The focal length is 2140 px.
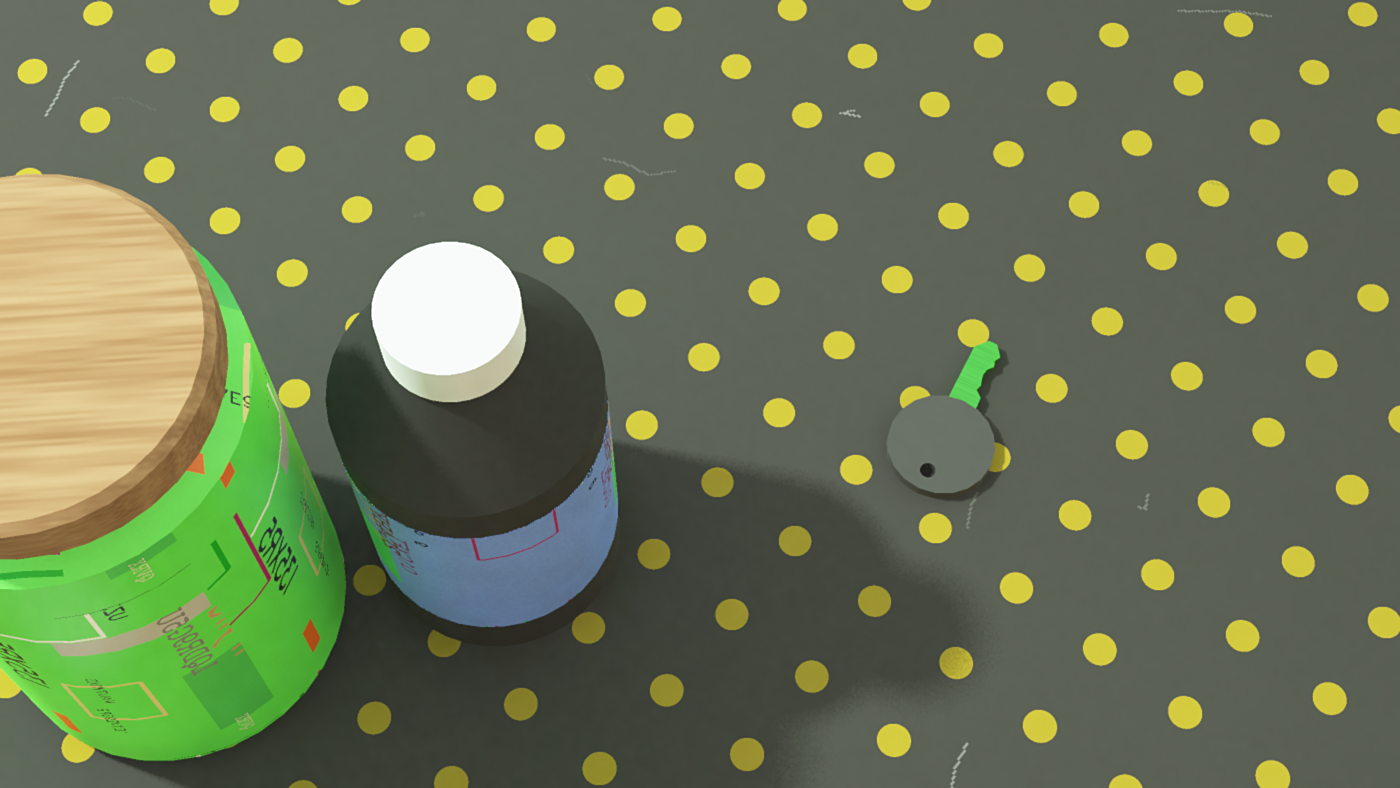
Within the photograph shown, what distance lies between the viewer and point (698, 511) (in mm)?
546

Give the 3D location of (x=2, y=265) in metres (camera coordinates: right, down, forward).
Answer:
(-0.134, -0.025, 0.410)

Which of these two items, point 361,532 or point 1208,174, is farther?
point 1208,174

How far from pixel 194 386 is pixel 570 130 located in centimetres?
21.5

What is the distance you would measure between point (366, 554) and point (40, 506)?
158 mm

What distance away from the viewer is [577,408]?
0.457 m

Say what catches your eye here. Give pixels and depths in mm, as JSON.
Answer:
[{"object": "bottle", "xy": [478, 445], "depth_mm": 444}]

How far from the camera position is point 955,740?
1.707 feet

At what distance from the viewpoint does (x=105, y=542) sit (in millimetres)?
403

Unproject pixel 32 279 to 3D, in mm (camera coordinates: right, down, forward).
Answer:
(-127, -22, 409)

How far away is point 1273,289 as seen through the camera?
0.572 metres

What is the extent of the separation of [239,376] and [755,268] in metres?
0.190

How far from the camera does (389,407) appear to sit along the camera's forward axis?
44.5cm

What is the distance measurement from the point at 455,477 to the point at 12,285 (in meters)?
0.097

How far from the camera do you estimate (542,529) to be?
1.547 feet

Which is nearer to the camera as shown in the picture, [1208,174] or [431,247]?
[431,247]

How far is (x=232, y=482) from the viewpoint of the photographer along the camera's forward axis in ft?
1.378

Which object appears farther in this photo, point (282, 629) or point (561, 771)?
point (561, 771)
